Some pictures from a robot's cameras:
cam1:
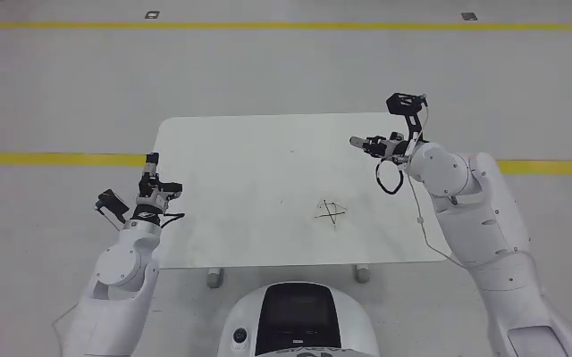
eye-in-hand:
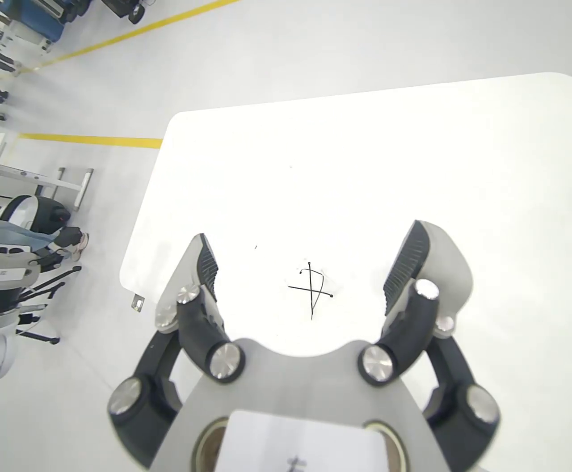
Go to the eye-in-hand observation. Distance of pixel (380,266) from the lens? Looks like 0.358 meters.
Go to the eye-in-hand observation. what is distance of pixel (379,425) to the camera Looks like 0.048 meters.
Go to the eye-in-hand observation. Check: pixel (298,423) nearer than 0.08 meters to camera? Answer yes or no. yes
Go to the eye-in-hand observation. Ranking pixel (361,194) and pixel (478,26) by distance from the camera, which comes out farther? That's pixel (478,26).
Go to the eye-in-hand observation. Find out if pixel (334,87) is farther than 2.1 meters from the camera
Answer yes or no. no
